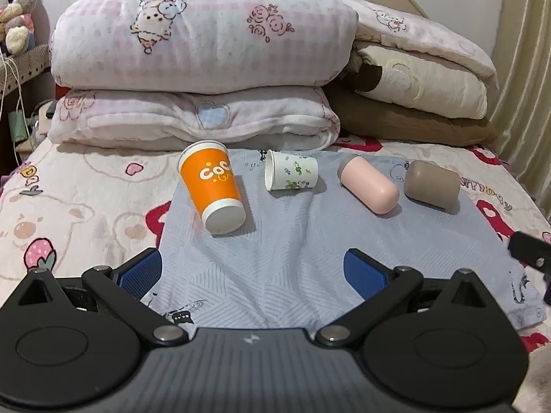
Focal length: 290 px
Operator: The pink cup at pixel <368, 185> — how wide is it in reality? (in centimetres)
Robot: roughly 6.4 centimetres
